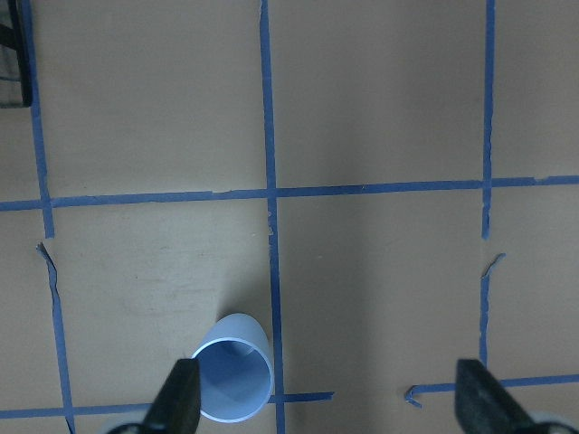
Along the camera's viewing axis, the spot at pixel <362, 265> is 47.2 centimeters out.
From where the picture was taken, the spot at pixel <132, 370> is about 47.4 centimeters away.
Between the spot at pixel <132, 370> and the spot at pixel <73, 268>, the distance is 13.2 centimeters.
The distance from the camera to the spot at pixel <210, 247> is 46.2 centimeters.
